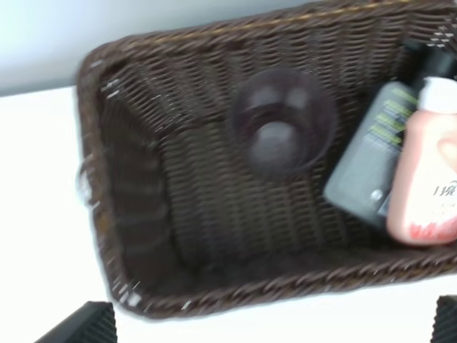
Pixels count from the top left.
Depth-wise, along the approach, the mauve cup seen at 277,123 lies in front of the fingers by 11 inches.
Lining my fingers up with the dark basket seen at 128,240 takes a sideways move of 4 inches to the left.
To bring the tool in line with the pink bottle seen at 429,171, nudge it right.
The dark basket seen at 128,240 appears at a camera distance of 13 inches.
Measured from the fingertips, the dark green bottle seen at 377,152 is 9 inches away.
